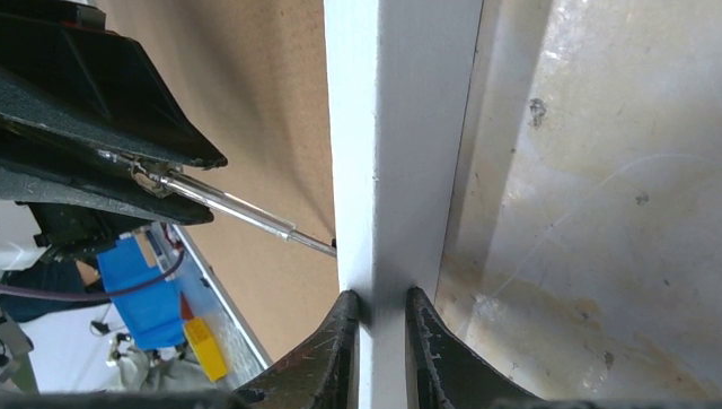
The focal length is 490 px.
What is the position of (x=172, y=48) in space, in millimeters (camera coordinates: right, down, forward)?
(-115, -95, 312)

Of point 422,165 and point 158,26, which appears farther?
point 158,26

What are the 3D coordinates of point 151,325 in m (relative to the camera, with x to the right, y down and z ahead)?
(-0.435, 0.254, 1.039)

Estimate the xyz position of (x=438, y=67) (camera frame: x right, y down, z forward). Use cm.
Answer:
(1.5, -2.7, 9.6)

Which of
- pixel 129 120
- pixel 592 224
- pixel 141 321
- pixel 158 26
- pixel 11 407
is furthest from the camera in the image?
pixel 141 321

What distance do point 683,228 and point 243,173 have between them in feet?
0.804

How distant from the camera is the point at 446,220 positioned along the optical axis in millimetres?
130

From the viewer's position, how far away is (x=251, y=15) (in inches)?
7.54

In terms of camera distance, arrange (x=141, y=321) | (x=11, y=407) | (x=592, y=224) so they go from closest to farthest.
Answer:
1. (x=11, y=407)
2. (x=592, y=224)
3. (x=141, y=321)

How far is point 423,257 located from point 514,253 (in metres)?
0.026

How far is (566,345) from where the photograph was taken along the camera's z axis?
4.41 inches

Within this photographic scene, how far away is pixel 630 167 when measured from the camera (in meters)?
0.081

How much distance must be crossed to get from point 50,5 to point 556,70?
0.193m

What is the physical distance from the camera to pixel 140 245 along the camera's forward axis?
3.192ft

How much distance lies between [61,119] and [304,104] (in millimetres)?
76

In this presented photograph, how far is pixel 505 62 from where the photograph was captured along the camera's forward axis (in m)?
0.096

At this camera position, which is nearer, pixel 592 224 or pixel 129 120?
pixel 592 224

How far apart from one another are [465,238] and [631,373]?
51mm

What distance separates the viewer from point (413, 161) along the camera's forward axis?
0.107m

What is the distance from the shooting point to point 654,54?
7.1 centimetres

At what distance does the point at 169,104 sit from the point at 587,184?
150 mm

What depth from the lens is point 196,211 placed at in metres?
0.173

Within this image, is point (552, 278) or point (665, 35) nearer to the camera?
point (665, 35)
